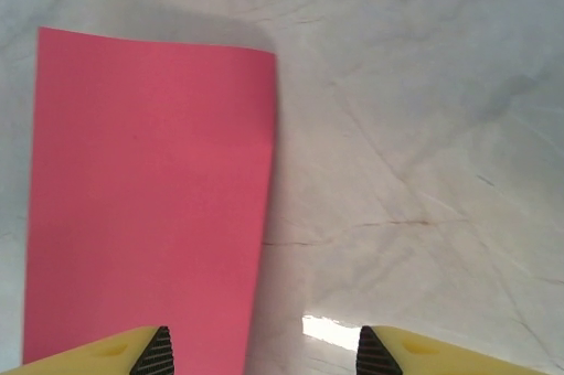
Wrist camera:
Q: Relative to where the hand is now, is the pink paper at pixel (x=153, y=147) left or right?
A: left
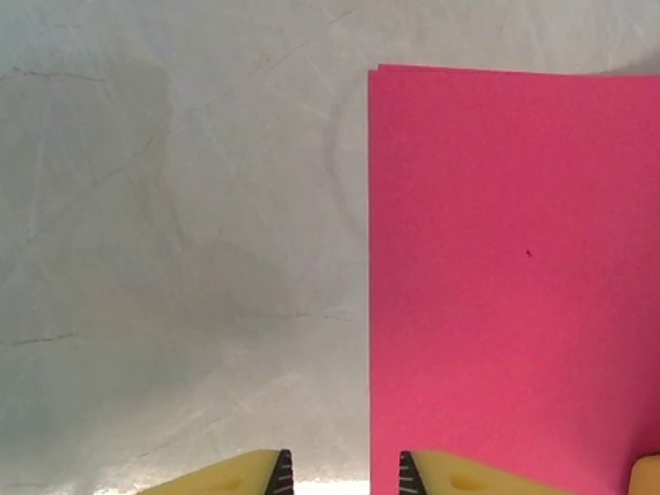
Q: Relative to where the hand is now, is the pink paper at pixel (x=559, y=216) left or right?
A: right
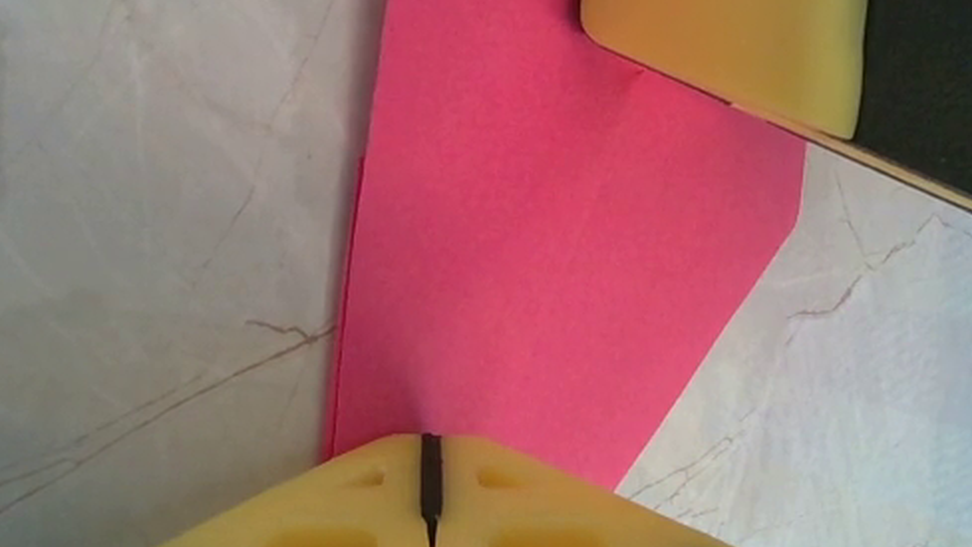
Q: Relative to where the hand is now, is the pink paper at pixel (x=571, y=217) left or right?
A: right
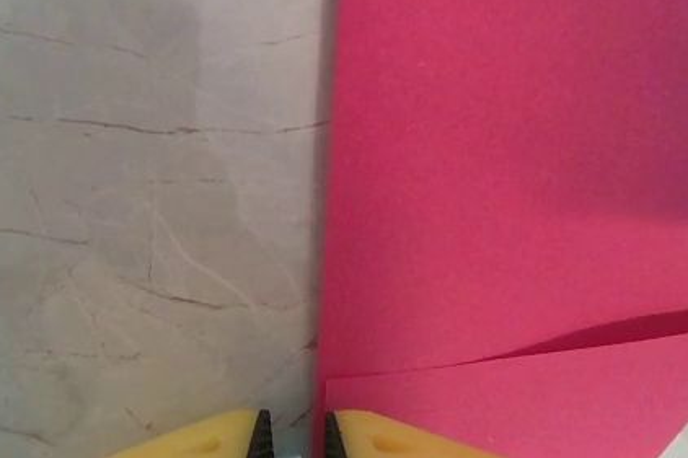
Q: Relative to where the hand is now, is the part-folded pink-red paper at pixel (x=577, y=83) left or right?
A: right
